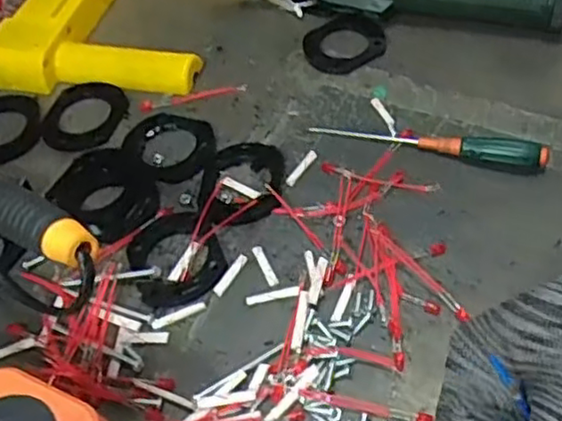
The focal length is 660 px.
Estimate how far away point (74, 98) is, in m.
0.440
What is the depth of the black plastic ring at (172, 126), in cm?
41.8
